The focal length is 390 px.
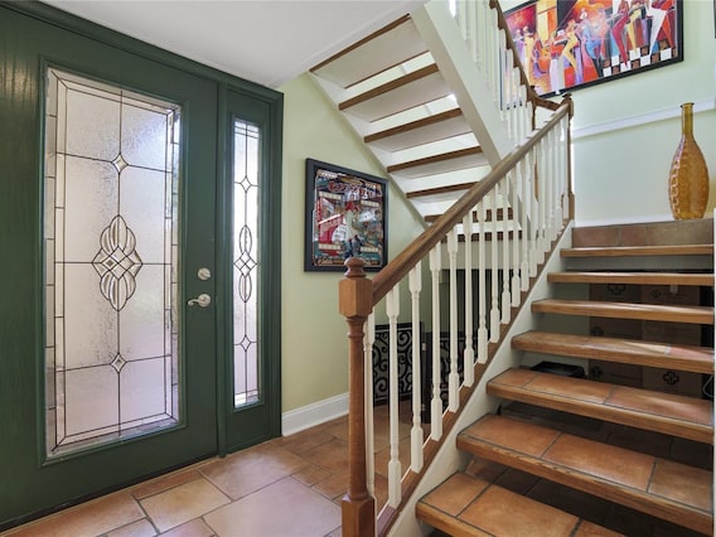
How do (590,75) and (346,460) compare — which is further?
(590,75)

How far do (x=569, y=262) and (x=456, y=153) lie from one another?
1.03m

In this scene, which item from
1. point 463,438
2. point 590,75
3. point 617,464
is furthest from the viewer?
point 590,75

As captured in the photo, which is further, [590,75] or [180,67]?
[590,75]

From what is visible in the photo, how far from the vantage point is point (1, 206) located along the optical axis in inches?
61.3

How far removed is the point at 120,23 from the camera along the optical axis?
5.80 ft

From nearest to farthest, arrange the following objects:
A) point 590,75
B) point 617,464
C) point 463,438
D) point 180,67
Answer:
point 617,464 < point 463,438 < point 180,67 < point 590,75

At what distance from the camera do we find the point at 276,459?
2.12 metres

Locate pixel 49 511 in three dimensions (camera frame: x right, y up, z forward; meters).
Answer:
(-1.30, -1.02, 1.65)

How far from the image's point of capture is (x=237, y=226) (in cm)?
227

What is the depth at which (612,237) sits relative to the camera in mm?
2406

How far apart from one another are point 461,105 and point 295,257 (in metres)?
1.38

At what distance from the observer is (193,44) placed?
1932mm

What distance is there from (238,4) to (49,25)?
0.82m

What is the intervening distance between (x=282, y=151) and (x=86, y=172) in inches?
42.3

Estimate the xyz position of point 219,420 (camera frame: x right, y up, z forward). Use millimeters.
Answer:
(-764, -841, 2148)

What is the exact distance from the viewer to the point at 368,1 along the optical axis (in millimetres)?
1646

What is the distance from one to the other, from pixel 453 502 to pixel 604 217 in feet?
8.92

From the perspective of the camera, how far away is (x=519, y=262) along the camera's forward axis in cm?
225

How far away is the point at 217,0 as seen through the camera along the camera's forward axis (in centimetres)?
160

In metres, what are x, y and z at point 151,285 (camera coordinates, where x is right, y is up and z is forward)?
(-1.04, -0.09, 1.96)

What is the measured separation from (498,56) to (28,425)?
3.16 metres

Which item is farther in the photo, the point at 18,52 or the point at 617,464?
the point at 18,52
